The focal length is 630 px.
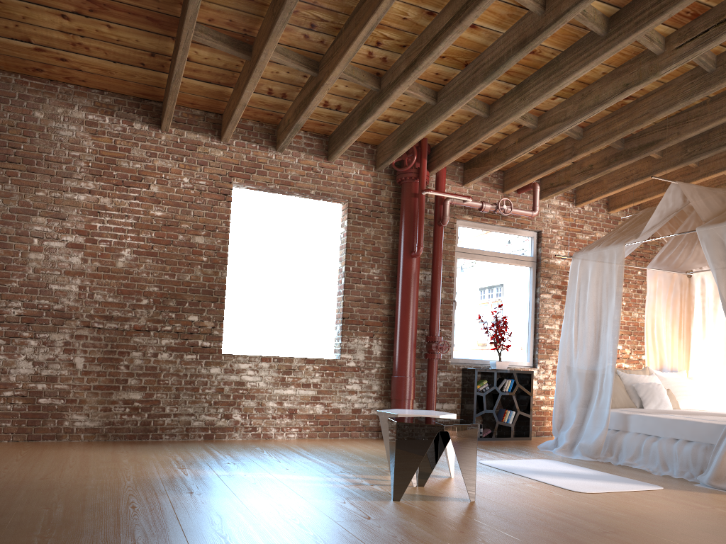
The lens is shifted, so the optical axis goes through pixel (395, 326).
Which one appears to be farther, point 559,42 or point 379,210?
point 379,210

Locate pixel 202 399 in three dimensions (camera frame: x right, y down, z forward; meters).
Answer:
(-1.94, 0.74, 6.34)

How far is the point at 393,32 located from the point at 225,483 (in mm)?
3658

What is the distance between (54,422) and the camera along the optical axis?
19.0 feet

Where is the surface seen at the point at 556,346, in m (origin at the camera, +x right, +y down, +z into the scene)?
(2.13, 0.27, 8.23)

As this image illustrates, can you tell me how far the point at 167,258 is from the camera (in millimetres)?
6258

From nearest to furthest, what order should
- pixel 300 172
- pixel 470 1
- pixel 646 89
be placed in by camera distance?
pixel 470 1 → pixel 646 89 → pixel 300 172

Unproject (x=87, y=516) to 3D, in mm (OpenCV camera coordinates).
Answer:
(-1560, 974, 3190)

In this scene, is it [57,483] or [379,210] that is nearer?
[57,483]

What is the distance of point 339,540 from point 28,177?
15.9 ft

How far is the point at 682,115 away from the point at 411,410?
4060 mm

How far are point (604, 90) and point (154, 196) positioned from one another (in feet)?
14.4

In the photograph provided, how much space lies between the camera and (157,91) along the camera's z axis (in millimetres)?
6051

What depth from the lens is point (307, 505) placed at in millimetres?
3653

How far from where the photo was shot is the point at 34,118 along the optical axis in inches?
229

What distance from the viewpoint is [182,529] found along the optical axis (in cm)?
303

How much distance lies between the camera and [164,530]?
9.82ft

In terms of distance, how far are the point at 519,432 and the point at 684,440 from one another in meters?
2.69

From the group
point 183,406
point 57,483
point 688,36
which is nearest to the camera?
point 57,483

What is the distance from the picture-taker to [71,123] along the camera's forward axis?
5947mm

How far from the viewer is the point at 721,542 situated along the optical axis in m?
3.23

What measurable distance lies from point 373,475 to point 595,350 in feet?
9.38
